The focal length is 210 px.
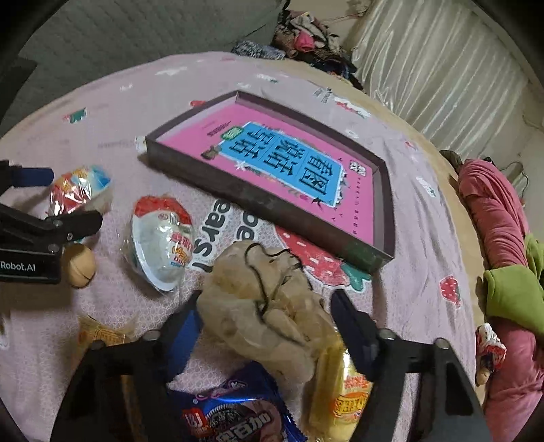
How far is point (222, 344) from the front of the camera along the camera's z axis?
12.5cm

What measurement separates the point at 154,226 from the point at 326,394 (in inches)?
5.97

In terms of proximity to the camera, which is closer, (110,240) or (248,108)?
(110,240)

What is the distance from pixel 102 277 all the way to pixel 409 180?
0.535 m

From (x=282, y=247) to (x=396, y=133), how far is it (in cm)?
74.1

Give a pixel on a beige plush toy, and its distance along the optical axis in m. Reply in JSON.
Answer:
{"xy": [265, 306], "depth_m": 0.104}

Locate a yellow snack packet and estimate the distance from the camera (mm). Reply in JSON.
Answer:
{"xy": [347, 398], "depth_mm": 98}

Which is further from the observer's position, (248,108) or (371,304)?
(248,108)

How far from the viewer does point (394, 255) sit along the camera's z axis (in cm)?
19.3

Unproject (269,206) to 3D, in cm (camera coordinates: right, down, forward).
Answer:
(0.0, -3.0, 19.8)

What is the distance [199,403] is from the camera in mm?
81

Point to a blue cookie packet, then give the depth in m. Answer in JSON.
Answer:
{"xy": [235, 415], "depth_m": 0.082}

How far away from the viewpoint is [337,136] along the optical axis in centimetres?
32.9

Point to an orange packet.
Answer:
(102, 337)

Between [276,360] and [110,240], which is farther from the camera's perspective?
[110,240]

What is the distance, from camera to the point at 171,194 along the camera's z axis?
19.1 centimetres

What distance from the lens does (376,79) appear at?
153.0 centimetres

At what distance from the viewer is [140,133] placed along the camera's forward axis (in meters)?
0.221

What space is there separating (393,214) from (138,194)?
29.7cm

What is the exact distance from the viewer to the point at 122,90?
0.272 metres

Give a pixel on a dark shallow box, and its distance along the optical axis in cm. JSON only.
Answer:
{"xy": [272, 211], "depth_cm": 20.1}

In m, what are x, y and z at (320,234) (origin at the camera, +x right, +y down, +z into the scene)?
(0.049, -0.003, 0.200)
